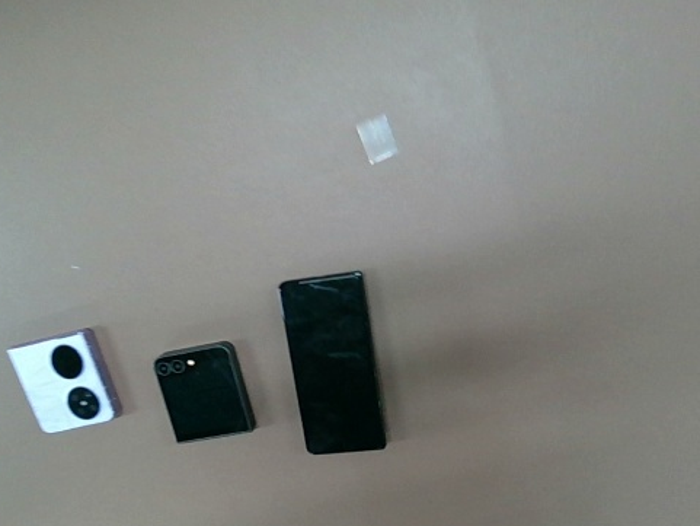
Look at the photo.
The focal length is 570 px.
Operator: Give me the range from the camera to the flip phone.
Robot: about 0.493 m
Operator: teleop here, will the slab fit between the pads at 0.03 m open? (Y/N)
Robot: N
Operator: Could you tell me how long the slab is in the real world?
Robot: about 0.153 m
Operator: Is the flip phone's width under 0.035 m? (Y/N)
Robot: N
Operator: distance camera the slab
Robot: about 0.471 m
